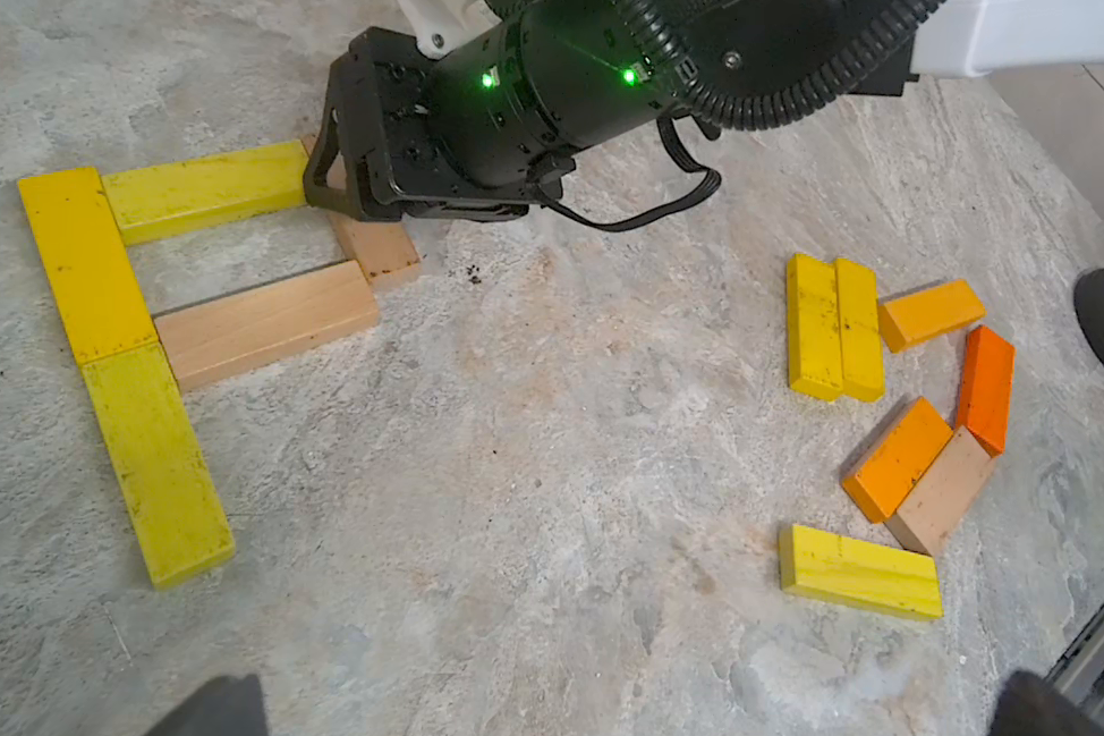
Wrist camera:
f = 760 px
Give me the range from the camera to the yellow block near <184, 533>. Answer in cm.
27.9
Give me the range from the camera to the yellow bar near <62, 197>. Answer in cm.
31.8
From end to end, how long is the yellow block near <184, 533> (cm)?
8.7
